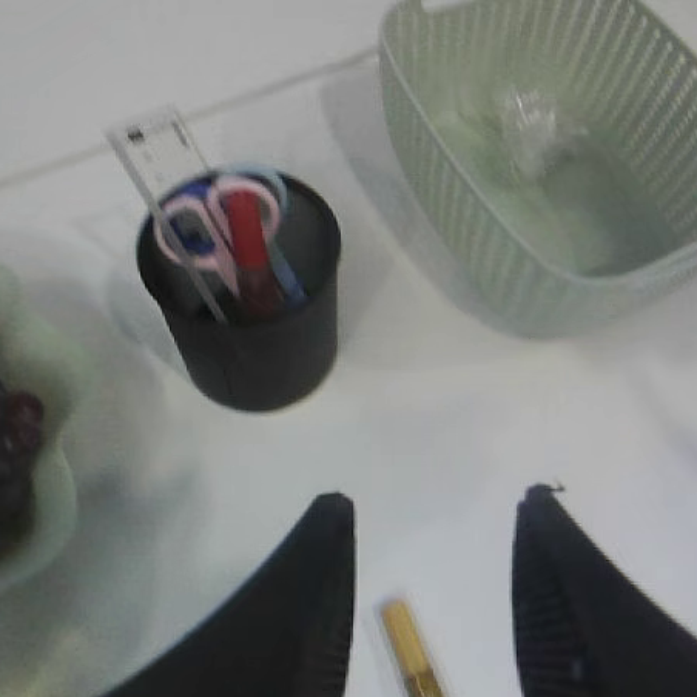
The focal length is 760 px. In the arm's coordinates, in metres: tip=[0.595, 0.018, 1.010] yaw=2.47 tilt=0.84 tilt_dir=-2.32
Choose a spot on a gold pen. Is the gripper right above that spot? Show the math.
Gold pen: pixel (417, 690)
Spot straight below the gripper: (377, 664)
Offset right in the picture: about 0.017 m
Offset up in the picture: about -0.011 m
Picture right, in the arm's axes = (cos(yaw), sin(yaw)) = (cos(2.47), sin(2.47)) = (-0.783, 0.622)
Picture up, in the arm's axes = (-sin(yaw), cos(yaw)) = (-0.622, -0.783)
Move = offset right * picture right + offset up * picture up = 0.017 * (-0.783, 0.622) + (-0.011) * (-0.622, -0.783) = (-0.006, 0.019) m
New position = tip + move = (0.595, 0.018) + (-0.006, 0.019) = (0.589, 0.037) m
Distance to move = sqrt((-0.006)^2 + 0.019^2) = 0.01992 m
Lined up (within 0.02 m)? 0.01992 < 0.02, so yes
